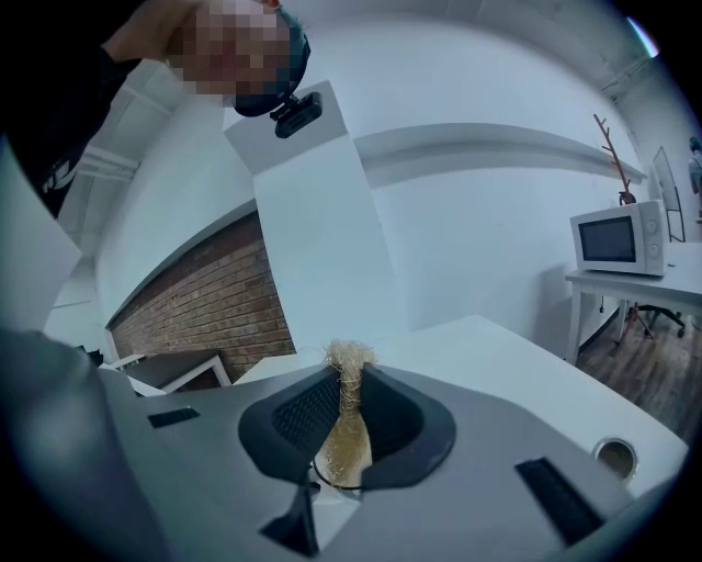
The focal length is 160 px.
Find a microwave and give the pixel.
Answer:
[616,238]

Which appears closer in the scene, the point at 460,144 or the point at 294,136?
the point at 294,136

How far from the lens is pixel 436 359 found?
339 millimetres

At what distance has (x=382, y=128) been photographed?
47.0 cm

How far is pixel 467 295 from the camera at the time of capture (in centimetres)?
64.7

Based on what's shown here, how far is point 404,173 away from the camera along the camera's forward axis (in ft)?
2.043

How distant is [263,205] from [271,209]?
0.040 metres

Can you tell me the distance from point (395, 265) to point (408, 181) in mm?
366

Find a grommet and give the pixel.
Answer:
(614, 456)

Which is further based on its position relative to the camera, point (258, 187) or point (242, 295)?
point (242, 295)

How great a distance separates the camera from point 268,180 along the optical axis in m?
0.518

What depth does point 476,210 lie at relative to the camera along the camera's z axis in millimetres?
601

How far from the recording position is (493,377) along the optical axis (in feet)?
0.726

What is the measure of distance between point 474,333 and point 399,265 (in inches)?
14.96

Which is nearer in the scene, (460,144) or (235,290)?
(460,144)

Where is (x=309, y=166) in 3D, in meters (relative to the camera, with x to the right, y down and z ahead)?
(-0.147, -0.393, 0.491)

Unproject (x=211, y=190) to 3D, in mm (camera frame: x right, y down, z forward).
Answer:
(-695, -445, 603)

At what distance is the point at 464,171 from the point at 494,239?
13.27 inches

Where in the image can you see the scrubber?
(349,434)

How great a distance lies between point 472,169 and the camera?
0.579 meters
